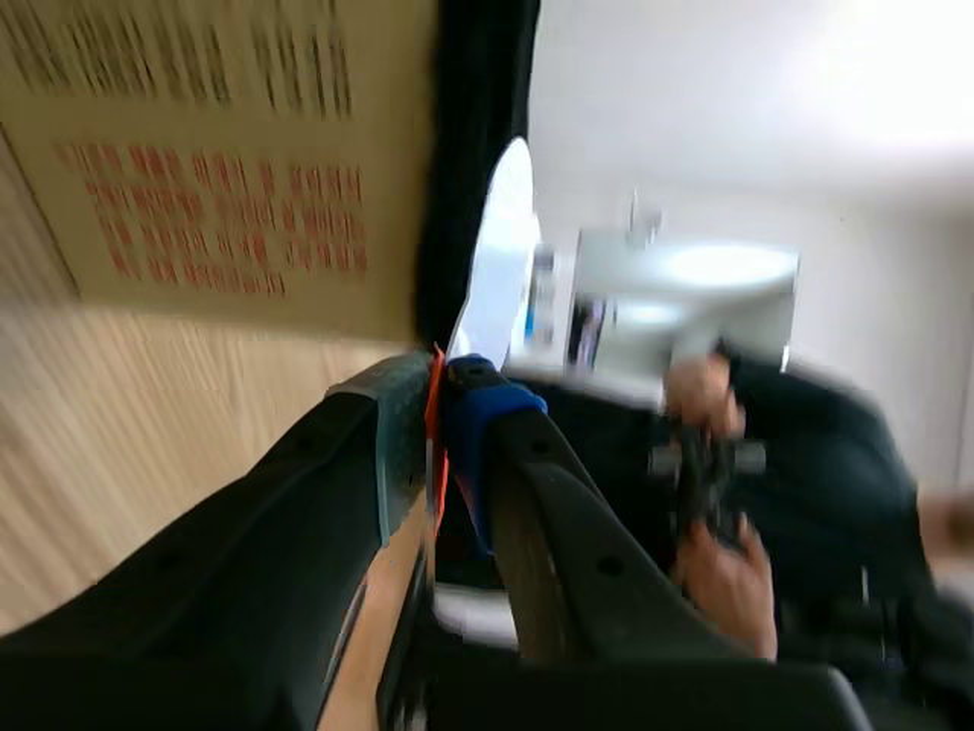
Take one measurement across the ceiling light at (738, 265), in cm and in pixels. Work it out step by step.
True size ~ 56.0 cm
Edges: (661, 265), (796, 265)
Size in pixels = 796 - 661 = 135 px
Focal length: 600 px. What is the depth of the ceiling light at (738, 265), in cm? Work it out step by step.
Distance from the camera = focal length * true size / size in pixels = 600 * 56.0 / 135 = 248.9 cm
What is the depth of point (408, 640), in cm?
70.5
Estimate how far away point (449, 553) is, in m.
0.875
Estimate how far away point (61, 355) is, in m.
0.167
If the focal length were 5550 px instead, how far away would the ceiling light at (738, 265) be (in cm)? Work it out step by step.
Distance from the camera = focal length * true size / size in pixels = 5550 * 56.0 / 135 = 2302.2 cm
